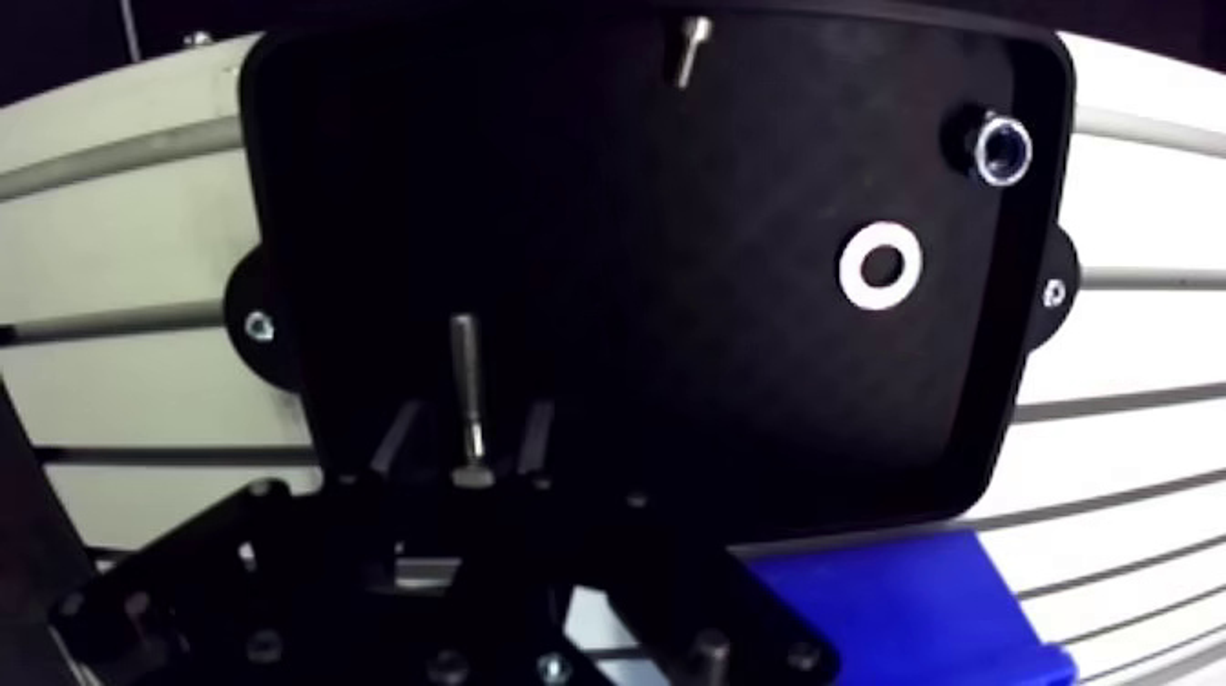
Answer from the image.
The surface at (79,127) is 0.00 metres above the table.
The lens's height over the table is 0.17 metres.
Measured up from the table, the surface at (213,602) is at 0.09 metres.
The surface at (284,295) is 0.02 metres above the table.
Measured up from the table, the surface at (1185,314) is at 0.00 metres.
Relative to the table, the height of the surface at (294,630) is 0.11 metres.
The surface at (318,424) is 0.02 metres above the table.
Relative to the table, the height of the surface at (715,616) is 0.10 metres.
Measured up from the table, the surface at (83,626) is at 0.11 metres.
